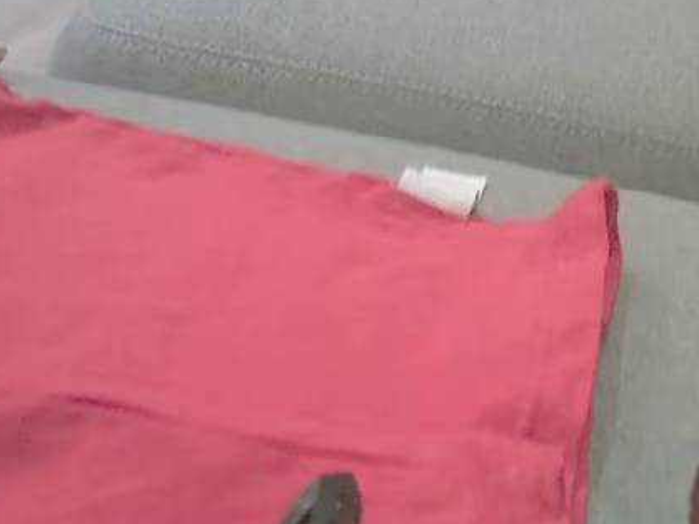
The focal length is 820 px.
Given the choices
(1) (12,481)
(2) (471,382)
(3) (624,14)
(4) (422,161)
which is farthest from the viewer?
(3) (624,14)

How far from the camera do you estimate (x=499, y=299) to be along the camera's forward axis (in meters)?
0.229

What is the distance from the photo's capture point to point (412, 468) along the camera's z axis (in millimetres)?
171

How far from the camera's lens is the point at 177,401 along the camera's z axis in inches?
7.43

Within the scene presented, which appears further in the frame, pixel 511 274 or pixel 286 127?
pixel 286 127

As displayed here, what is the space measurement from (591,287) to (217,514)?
118mm

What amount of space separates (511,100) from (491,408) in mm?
346

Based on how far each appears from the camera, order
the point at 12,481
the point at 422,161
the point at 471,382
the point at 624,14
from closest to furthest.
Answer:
the point at 12,481 → the point at 471,382 → the point at 422,161 → the point at 624,14

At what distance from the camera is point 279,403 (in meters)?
0.192

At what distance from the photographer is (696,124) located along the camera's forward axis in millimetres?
489

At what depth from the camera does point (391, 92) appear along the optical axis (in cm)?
51.4

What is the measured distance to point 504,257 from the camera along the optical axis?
250mm

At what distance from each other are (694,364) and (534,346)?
0.184 feet

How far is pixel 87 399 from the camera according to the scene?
183 mm

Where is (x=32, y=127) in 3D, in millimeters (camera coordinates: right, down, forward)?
(-99, -41, 300)

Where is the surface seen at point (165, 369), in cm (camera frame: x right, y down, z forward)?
(-4.2, 2.6, 20.1)

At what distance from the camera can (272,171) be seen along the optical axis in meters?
0.291

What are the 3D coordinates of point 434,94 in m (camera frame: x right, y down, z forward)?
(0.051, -0.097, 0.510)

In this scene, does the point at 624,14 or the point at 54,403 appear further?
the point at 624,14

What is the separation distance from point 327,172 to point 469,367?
10.8 centimetres

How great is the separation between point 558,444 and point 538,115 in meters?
0.357

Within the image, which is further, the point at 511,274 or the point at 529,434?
the point at 511,274

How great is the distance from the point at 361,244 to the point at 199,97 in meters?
0.307
